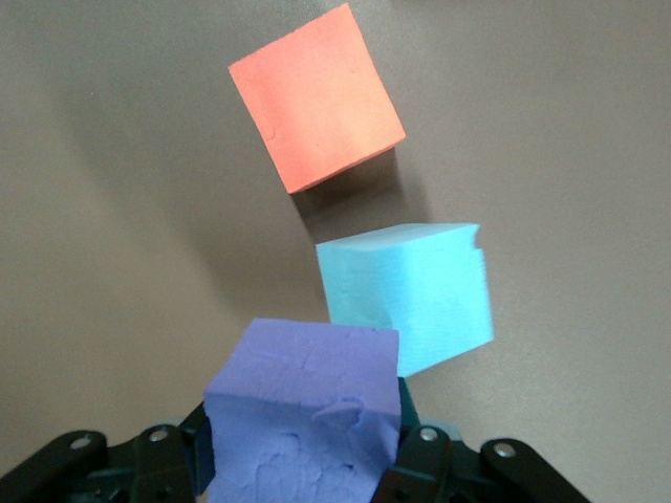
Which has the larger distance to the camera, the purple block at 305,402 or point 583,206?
point 583,206
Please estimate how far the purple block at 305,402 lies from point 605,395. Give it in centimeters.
~22.8 centimeters
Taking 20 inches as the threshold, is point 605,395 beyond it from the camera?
no
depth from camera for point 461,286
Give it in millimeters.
~172 millimeters
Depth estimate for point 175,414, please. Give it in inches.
~10.7 inches
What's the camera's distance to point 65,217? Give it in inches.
~9.9 inches
